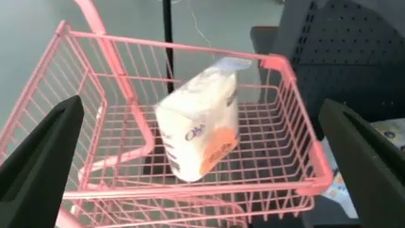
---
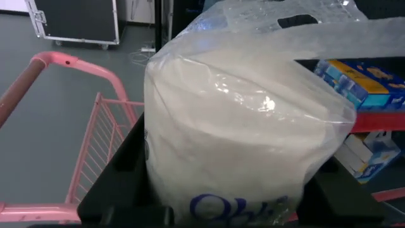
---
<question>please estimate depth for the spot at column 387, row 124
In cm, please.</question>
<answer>43.7 cm</answer>
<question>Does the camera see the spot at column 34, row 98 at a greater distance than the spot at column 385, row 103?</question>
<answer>yes</answer>
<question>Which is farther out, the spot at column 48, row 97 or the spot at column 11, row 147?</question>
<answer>the spot at column 48, row 97</answer>
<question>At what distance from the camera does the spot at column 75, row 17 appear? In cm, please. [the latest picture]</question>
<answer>188.1 cm</answer>
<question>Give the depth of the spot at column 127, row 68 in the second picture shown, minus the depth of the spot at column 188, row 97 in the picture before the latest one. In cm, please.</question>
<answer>165.2 cm</answer>
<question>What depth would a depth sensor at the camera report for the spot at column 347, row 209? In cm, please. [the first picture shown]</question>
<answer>62.2 cm</answer>
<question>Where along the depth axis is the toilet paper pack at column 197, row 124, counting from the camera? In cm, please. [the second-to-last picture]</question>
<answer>48.7 cm</answer>
